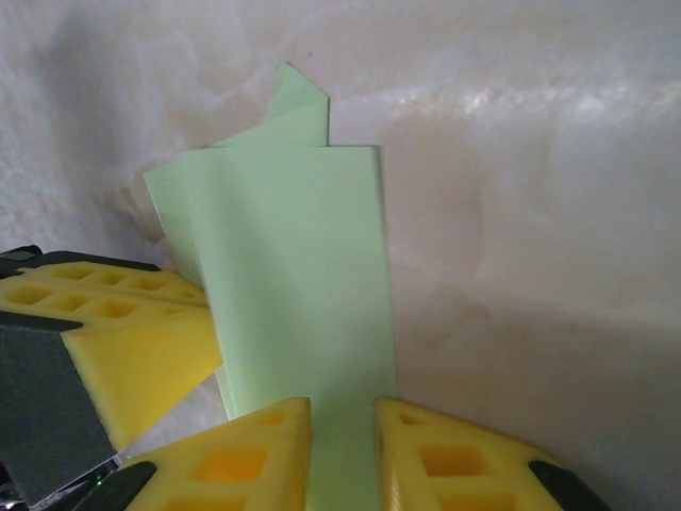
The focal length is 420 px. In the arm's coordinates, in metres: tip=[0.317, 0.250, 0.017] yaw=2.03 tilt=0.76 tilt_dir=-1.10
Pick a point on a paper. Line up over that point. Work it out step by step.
Paper: at (272, 218)
Where the gripper would land: (360, 404)
Gap right in the picture ≈ -0.026 m
Gap up in the picture ≈ 0.038 m
Picture right, in the arm's axes = (cos(yaw), sin(yaw)) = (cos(2.03), sin(2.03)) = (-0.443, 0.896)
Picture up, in the arm's axes = (-sin(yaw), cos(yaw)) = (-0.896, -0.443)
Move = gap right × picture right + gap up × picture up = -0.026 × (-0.443, 0.896) + 0.038 × (-0.896, -0.443) = (-0.023, -0.040) m
New position = tip + move = (0.317, 0.250) + (-0.023, -0.040) = (0.294, 0.210) m
Length of the move = √((-0.023)² + (-0.040)²) = 0.046 m
Already lined up (within 0.02 m)? 0.046 ≥ 0.02, so no
